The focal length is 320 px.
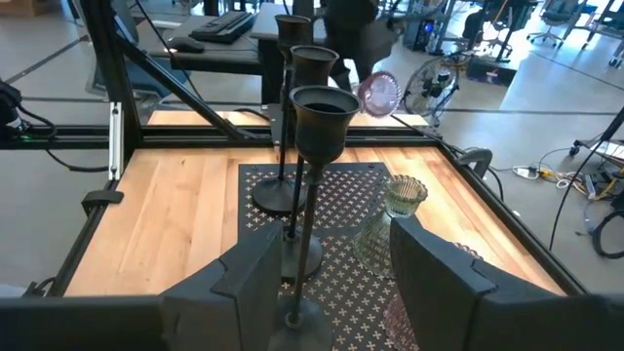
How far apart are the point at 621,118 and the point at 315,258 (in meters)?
3.21

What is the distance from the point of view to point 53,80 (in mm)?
2972

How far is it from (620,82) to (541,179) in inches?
138.87

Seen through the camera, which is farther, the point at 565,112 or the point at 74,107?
the point at 565,112

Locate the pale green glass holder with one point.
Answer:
(402,198)

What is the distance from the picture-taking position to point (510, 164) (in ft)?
8.00

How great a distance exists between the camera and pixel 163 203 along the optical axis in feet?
1.86

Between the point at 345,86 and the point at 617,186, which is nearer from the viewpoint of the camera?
the point at 345,86

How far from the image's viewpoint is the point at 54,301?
0.04 meters

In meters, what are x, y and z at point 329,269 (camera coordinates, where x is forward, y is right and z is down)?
(0.323, 0.019, 0.095)

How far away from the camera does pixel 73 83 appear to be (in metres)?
2.95

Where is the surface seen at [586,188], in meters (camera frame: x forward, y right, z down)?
(2.242, 1.976, 0.087)

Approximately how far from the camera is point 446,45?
180.24 inches

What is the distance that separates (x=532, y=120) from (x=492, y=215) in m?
3.21

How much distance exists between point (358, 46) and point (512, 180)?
232.1 cm

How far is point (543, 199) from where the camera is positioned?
211.8 cm

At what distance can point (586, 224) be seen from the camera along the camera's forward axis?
194.6 centimetres

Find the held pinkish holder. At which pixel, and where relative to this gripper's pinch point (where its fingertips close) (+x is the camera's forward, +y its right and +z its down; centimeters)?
(376, 95), offset (38.4, 9.3, -14.5)
